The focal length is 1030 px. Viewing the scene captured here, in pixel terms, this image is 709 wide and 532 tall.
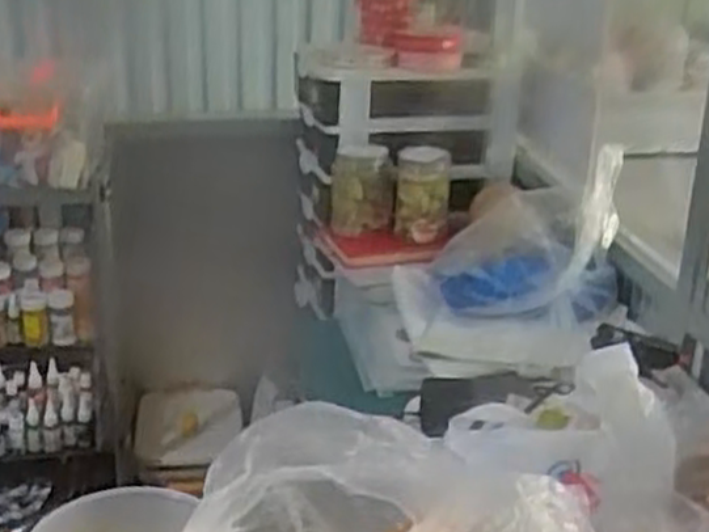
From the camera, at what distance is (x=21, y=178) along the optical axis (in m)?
1.660

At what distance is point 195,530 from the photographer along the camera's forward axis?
0.780 meters

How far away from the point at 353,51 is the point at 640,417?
112.7 centimetres

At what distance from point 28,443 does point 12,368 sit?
0.429 feet

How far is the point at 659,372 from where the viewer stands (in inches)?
44.63

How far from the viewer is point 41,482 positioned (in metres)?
1.738

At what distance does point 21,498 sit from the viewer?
174.7 centimetres

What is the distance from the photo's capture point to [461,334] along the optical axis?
4.439ft

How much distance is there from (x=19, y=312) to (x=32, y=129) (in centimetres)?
34.8

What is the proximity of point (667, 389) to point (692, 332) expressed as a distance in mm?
122

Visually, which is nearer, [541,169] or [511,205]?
[511,205]

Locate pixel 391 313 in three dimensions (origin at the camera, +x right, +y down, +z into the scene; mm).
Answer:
(53, 69, 1488)

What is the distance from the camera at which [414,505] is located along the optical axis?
69.2 centimetres

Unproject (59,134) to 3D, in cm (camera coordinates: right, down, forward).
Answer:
(-46.4, -20.7, 163.8)

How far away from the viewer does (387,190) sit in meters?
1.637

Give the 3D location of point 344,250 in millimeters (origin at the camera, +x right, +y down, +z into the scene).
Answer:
(-17, -24, 1685)

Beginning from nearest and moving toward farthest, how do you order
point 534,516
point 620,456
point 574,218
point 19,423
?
point 534,516 → point 620,456 → point 574,218 → point 19,423

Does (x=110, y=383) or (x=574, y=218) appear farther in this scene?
(x=110, y=383)

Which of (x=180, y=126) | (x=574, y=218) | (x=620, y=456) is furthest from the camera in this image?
(x=180, y=126)

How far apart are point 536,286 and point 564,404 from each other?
16.46 inches

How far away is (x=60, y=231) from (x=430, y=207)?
28.31 inches

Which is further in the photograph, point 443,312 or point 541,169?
point 541,169

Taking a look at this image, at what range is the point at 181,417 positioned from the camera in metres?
2.014
